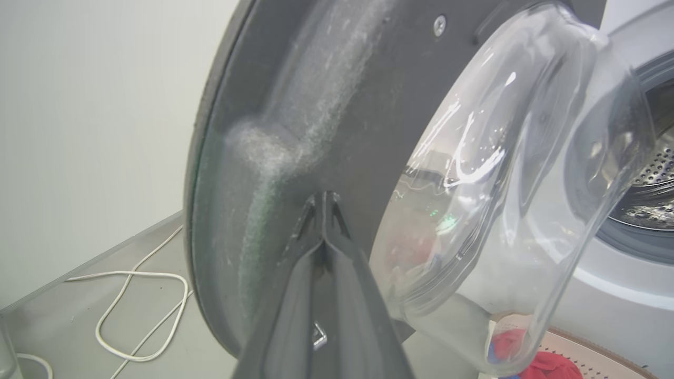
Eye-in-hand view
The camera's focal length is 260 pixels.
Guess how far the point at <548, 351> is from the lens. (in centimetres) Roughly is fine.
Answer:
47 centimeters.
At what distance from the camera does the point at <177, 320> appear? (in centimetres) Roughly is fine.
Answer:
61 centimeters.
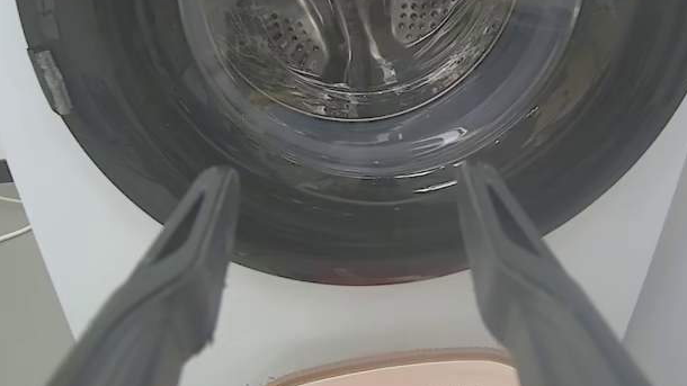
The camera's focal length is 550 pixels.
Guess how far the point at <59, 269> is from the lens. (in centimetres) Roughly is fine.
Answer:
51 centimeters.
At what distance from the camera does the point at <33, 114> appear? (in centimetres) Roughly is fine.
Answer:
42 centimeters.
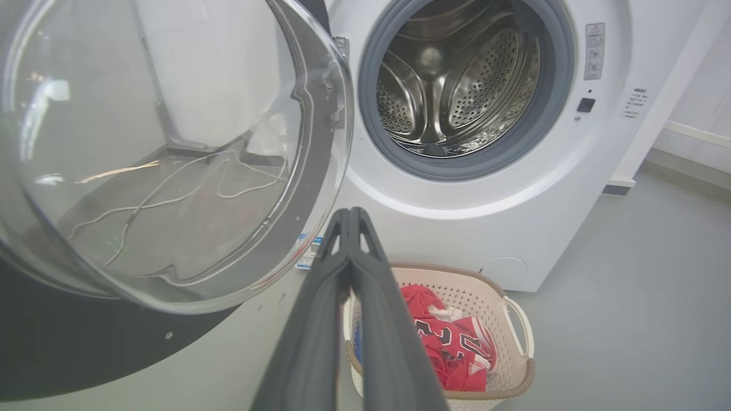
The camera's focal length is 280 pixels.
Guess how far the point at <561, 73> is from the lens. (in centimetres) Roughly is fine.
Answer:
43 centimeters.
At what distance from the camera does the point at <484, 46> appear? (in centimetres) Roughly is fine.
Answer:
76 centimeters.
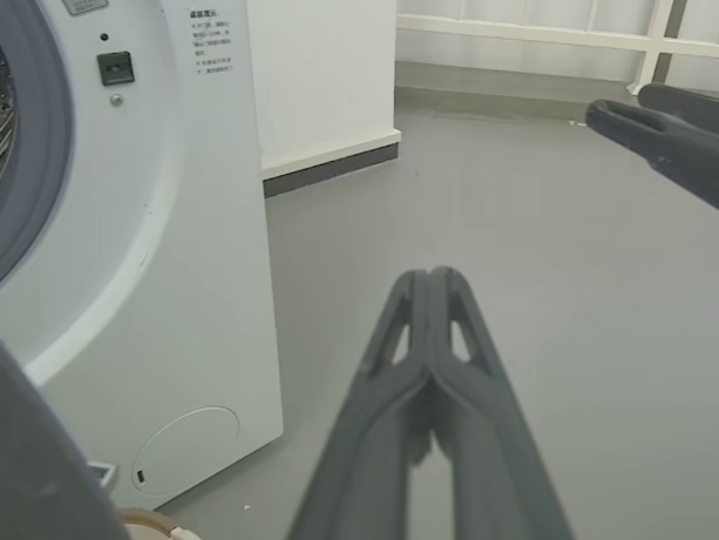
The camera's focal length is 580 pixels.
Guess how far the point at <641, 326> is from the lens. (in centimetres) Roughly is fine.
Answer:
92 centimeters.
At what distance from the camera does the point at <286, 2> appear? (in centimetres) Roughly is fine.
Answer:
111 centimeters.
